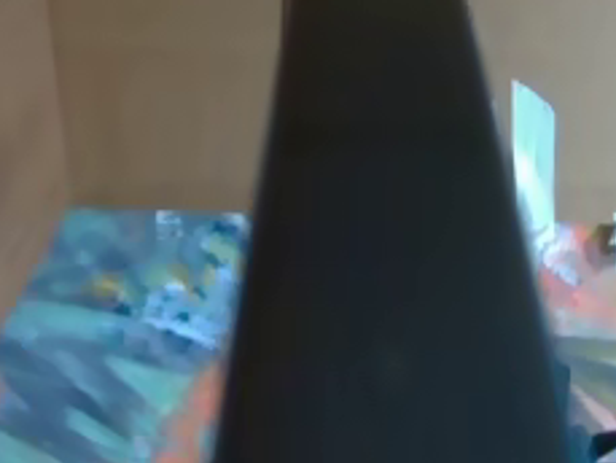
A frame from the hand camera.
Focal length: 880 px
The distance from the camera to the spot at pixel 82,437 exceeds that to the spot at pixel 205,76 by 30.4 centimeters.
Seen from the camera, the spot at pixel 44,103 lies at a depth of 96.2 centimeters.
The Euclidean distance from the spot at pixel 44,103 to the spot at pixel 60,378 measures 44.9 centimeters.
